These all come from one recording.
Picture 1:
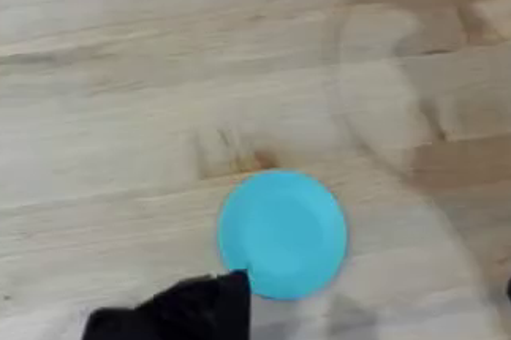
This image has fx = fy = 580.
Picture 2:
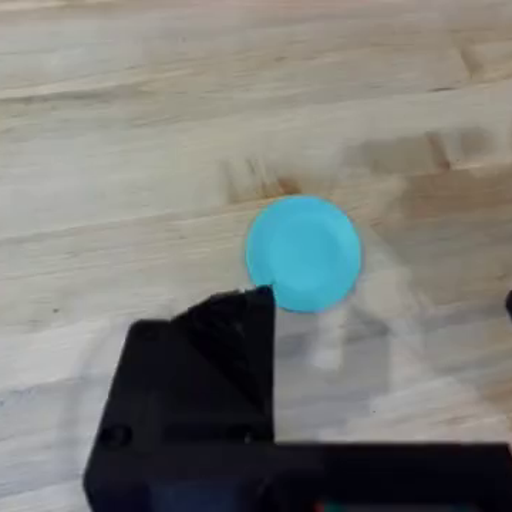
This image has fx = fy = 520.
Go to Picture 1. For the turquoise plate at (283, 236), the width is 4.6 in.
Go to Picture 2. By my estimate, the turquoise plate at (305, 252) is 20.2 in from the camera.
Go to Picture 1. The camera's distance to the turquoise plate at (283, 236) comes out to 20.1 in.
